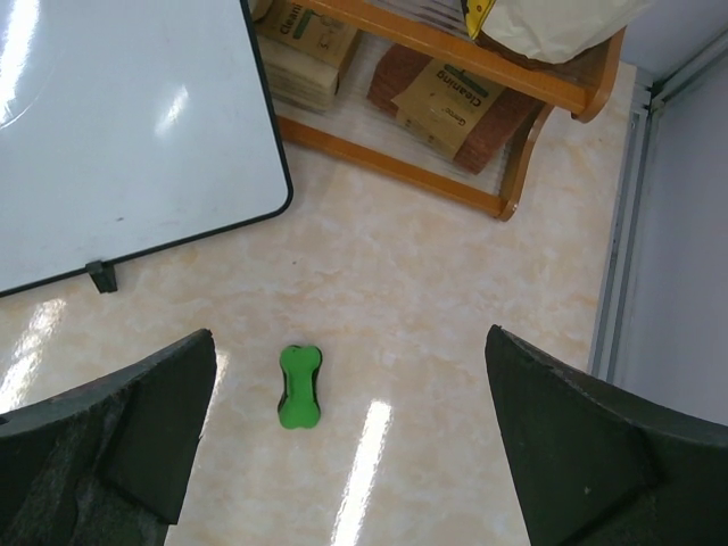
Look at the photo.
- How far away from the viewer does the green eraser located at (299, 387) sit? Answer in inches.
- 16.0 inches
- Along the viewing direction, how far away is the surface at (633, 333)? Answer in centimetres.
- 49.2 centimetres
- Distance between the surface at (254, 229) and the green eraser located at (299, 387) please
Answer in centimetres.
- 16.6 centimetres
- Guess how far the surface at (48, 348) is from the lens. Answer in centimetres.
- 40.3 centimetres
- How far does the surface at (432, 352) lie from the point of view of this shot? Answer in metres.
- 0.451 metres
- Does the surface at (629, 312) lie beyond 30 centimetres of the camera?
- yes
